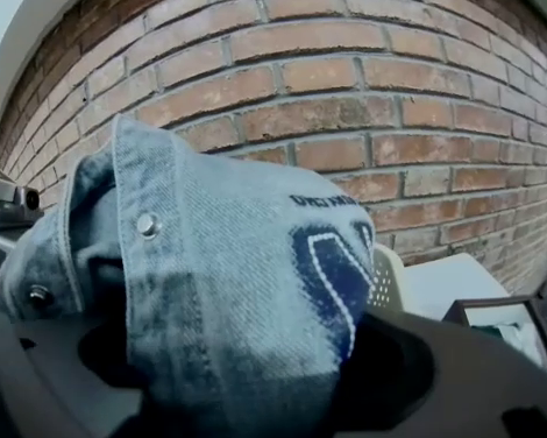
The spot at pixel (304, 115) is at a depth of 227 millimetres.
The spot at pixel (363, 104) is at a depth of 215 millimetres.
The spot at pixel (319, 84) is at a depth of 206 millimetres.
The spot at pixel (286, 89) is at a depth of 211 millimetres.
